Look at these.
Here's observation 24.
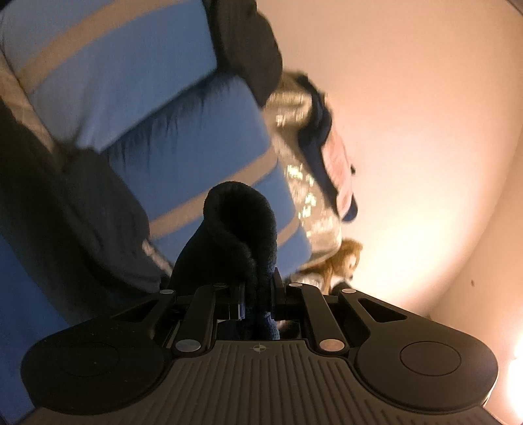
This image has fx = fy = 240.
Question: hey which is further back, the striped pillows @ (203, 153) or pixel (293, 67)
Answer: Pixel (293, 67)

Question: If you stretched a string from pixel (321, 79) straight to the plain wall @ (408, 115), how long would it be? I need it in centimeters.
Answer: 38.4 cm

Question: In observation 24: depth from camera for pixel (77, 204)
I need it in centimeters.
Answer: 27.9 cm

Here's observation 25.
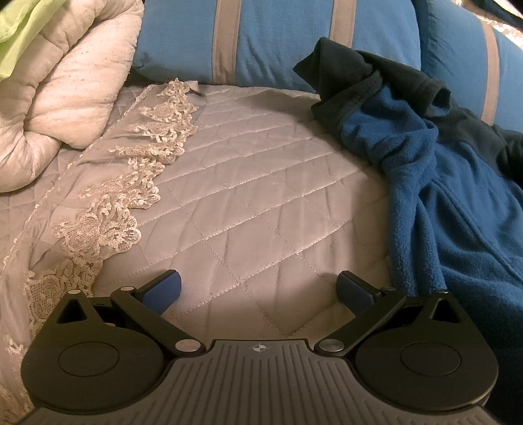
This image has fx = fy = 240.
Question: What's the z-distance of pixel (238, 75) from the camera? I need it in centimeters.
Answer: 37.4 cm

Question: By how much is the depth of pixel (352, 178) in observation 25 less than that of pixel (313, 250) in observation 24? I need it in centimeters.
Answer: 69.5 cm

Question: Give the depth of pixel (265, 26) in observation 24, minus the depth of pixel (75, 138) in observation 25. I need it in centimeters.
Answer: 14.6 cm

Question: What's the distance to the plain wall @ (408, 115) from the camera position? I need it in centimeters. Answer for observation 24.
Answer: 72.4 cm

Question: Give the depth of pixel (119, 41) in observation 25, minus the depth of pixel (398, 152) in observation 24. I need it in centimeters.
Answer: -59.5 cm

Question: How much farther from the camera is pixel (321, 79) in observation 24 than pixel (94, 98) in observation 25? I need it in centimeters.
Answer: 38.8 cm

